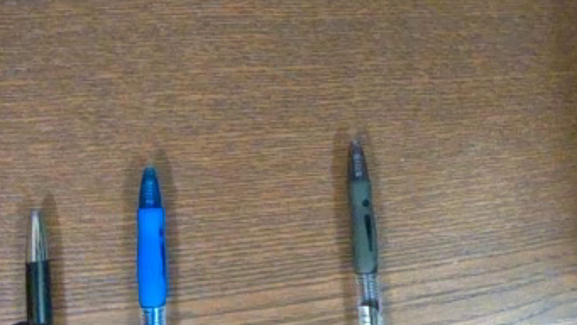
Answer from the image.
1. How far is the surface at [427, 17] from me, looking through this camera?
Close to 0.244 meters.
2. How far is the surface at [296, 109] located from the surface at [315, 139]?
Around 0.016 meters.
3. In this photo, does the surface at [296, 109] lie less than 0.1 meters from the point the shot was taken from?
no
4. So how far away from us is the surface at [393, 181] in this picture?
The depth is 0.245 meters.
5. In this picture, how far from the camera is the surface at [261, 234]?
0.242 meters.
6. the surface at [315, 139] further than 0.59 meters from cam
no
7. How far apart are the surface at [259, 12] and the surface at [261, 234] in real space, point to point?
Somewhere around 0.097 meters.
